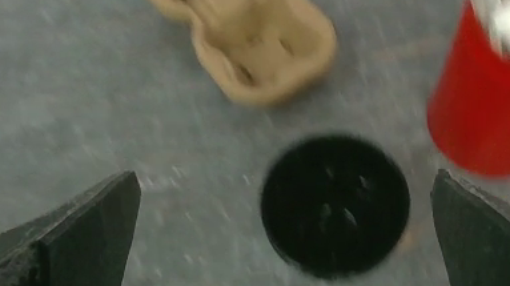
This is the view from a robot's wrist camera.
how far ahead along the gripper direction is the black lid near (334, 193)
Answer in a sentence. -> The remaining forward travel before the fingers are even with the black lid near (334, 193) is 11.7cm.
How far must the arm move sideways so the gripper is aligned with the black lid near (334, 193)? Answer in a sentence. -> The lateral offset of the black lid near (334, 193) from the gripper fingertips is 3.4cm to the right.
